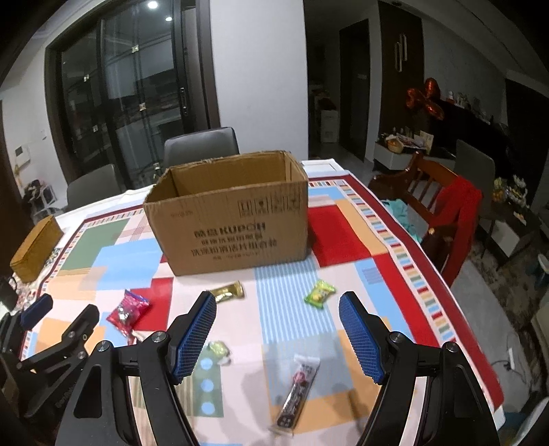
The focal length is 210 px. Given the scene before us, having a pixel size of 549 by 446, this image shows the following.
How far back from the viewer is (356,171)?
2.421m

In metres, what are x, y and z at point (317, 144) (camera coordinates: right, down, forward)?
(0.683, -1.556, 3.310)

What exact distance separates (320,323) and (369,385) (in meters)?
0.113

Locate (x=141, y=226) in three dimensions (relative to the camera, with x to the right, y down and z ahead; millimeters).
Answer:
(-368, -27, 486)

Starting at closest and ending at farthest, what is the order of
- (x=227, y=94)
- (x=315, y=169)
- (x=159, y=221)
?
(x=159, y=221) → (x=315, y=169) → (x=227, y=94)

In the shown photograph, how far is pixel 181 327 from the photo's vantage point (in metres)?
0.080

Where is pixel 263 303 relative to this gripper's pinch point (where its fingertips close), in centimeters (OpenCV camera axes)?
(-2.2, 6.3, 17.6)

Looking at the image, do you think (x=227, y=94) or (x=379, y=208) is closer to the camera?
(x=379, y=208)

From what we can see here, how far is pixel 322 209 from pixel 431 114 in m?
2.422

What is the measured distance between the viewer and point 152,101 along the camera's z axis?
1.110 metres

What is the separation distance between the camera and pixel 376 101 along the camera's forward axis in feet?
6.402

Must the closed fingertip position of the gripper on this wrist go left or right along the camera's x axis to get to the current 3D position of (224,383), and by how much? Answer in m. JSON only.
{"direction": "left", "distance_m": 0.067}

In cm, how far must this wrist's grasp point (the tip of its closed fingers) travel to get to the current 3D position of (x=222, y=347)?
17.2

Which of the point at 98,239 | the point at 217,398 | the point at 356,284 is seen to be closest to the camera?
the point at 217,398

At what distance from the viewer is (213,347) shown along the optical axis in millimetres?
242

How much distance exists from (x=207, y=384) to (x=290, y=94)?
59.11 inches

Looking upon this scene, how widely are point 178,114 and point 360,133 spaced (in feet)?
7.894

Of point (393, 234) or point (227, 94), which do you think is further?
point (227, 94)

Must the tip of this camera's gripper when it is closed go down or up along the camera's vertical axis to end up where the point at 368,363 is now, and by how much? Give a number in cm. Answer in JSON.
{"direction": "down", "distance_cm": 1.7}

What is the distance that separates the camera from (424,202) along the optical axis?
1715 millimetres

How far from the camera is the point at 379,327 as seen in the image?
0.080 m

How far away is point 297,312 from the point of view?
289mm

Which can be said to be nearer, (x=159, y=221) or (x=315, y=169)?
(x=159, y=221)

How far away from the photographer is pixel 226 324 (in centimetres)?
27.9

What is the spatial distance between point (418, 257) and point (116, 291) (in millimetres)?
594

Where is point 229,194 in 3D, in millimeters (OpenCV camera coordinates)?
(-61, -53, 258)

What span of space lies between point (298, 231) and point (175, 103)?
148.5 centimetres
